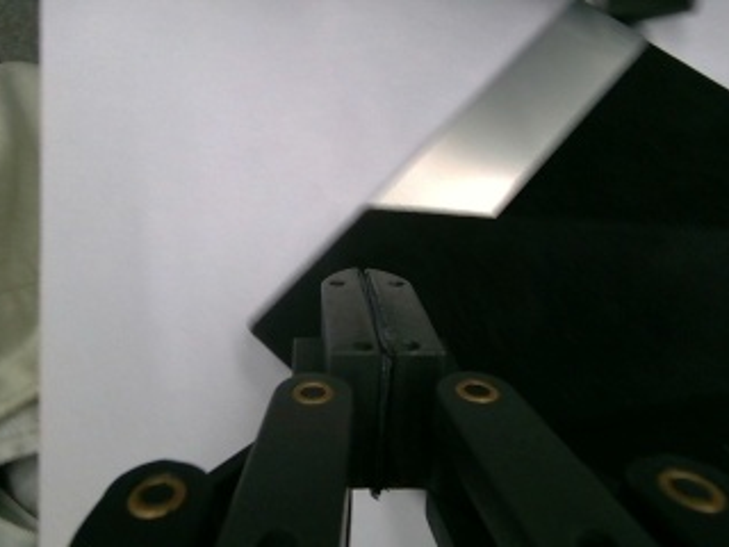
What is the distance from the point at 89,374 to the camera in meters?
0.126

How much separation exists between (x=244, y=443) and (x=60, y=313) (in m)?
0.063

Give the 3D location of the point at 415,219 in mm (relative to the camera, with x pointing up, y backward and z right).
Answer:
(15, -139, 14)

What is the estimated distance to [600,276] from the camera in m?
0.135

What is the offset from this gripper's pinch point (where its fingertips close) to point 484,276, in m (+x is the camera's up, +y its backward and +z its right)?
(0.008, -0.019, 0.032)

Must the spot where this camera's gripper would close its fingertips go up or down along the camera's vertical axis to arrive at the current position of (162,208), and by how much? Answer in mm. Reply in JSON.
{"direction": "up", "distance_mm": 28}

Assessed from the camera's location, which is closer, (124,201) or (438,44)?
(124,201)

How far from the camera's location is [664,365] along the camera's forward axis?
12.4 centimetres

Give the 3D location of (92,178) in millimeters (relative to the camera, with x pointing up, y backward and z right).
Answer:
(29, -142, -82)

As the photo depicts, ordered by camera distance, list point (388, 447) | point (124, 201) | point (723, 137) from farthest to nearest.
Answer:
point (723, 137) → point (124, 201) → point (388, 447)

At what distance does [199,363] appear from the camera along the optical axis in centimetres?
12.9

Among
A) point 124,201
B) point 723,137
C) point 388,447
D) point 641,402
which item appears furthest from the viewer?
point 723,137

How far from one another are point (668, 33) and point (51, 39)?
207mm

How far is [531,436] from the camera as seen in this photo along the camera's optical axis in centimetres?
6.3

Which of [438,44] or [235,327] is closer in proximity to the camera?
[235,327]

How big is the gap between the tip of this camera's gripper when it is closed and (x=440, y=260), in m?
0.032

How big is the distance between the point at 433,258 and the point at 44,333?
0.354 feet

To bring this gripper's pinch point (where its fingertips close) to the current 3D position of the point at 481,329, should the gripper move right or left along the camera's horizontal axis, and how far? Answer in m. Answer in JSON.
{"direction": "right", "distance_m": 0.030}

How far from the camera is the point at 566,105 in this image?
6.45 inches

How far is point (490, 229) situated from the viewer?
13.9 cm

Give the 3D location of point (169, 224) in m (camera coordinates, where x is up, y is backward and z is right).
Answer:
(0.014, -0.140, -0.057)

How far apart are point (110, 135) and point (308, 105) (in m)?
0.062

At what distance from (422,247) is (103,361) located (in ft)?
0.299

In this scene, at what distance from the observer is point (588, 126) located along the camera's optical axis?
0.530 feet

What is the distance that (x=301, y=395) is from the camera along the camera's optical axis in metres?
0.072

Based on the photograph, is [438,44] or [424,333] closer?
[424,333]
